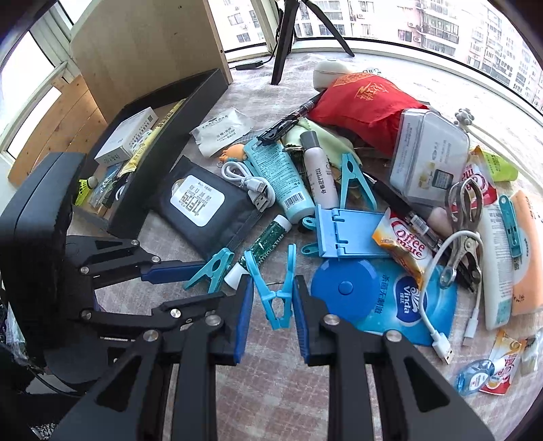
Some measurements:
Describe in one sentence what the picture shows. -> A black robotic gripper reaches over a table cluttered with cables, packets, clips, tubes and other small items, with tall buildings visible through a window behind.
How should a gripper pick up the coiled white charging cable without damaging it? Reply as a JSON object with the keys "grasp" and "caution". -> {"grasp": "close gently around the bundled coil", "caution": "avoid pulling on the connector or snagging nearby items"}
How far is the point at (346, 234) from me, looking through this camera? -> about 13.7 cm
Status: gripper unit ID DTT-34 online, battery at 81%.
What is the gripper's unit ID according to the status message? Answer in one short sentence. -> The gripper's unit ID is DTT-34.
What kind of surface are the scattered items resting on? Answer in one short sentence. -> They are resting on a greyish tabletop with a wood-grain look.
